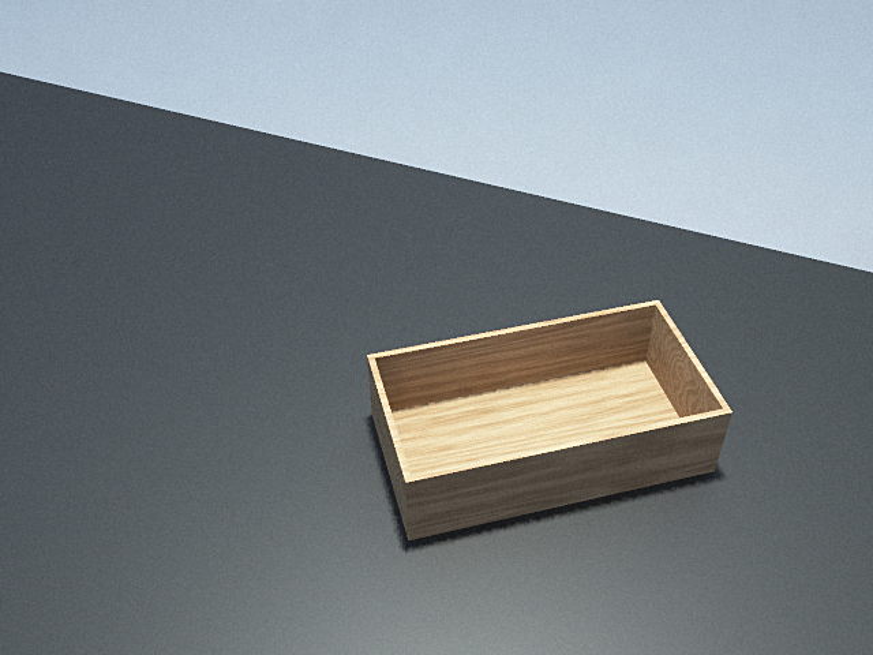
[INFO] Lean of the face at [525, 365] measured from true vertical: 0°
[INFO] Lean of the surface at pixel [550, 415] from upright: 90°
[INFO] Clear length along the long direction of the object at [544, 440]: 6.2 inches
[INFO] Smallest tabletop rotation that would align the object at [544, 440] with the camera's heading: 75°
